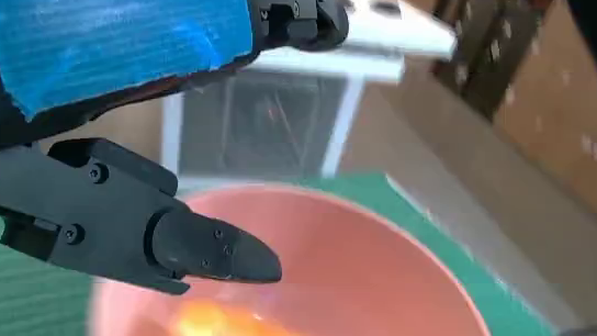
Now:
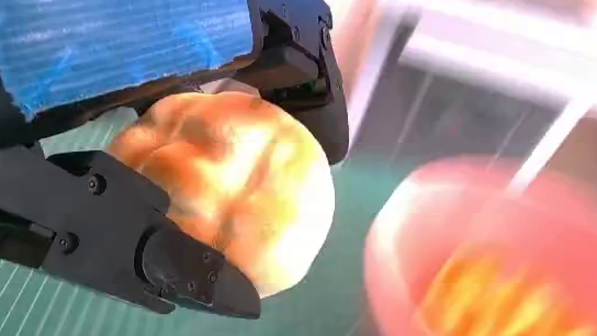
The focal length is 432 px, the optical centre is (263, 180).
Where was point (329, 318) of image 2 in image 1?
out of view
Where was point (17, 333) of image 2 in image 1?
out of view
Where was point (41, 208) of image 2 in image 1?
on the gripper
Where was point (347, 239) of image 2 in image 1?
hidden
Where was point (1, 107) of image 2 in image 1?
on the gripper
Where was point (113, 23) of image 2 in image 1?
on the gripper
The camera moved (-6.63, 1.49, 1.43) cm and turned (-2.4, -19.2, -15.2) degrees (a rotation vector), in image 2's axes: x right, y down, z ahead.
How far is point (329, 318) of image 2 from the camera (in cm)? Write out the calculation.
In image 1: out of view, so can't triangulate
Depth ≈ 26.2 cm
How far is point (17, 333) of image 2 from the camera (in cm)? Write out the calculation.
In image 1: out of view, so can't triangulate
Depth ≈ 21.7 cm
